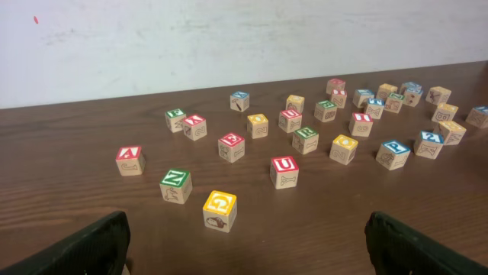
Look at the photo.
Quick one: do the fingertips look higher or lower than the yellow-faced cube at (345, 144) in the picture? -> Lower.
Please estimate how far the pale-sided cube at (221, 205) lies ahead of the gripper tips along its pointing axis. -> 141 millimetres.
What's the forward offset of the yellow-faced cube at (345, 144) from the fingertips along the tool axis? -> 254 millimetres.
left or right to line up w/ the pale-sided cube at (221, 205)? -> Left.
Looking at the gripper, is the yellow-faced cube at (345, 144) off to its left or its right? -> Right.
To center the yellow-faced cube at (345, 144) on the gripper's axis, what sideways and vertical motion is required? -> Right by 147 millimetres and down by 98 millimetres.
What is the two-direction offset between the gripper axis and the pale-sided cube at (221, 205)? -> Left by 26 millimetres and down by 114 millimetres.
